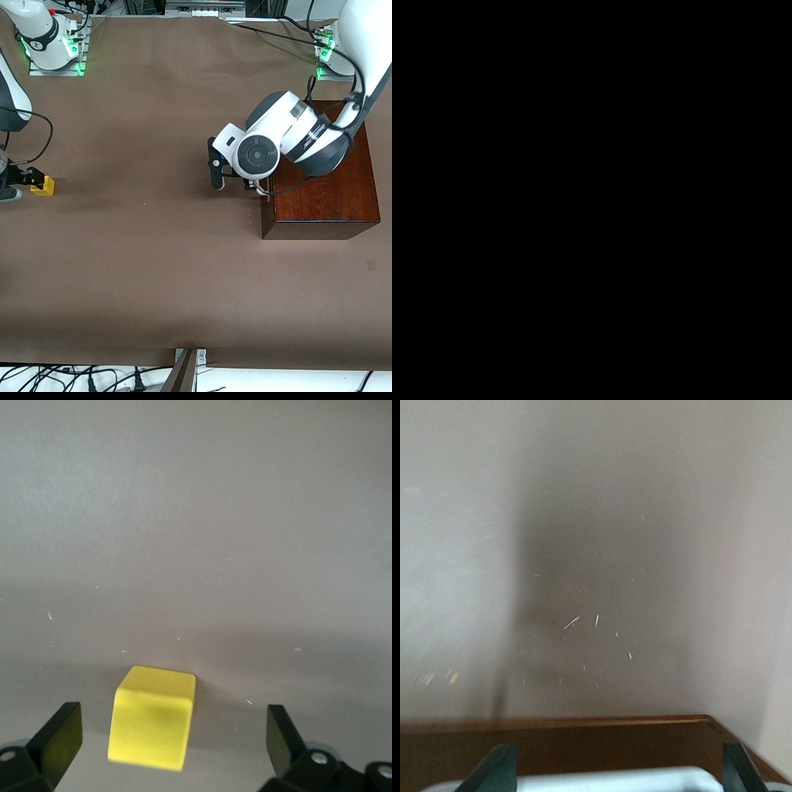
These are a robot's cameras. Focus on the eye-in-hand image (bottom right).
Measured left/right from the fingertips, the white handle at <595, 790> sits 1.6 centimeters left.
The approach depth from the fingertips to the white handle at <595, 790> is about 2.4 centimeters.
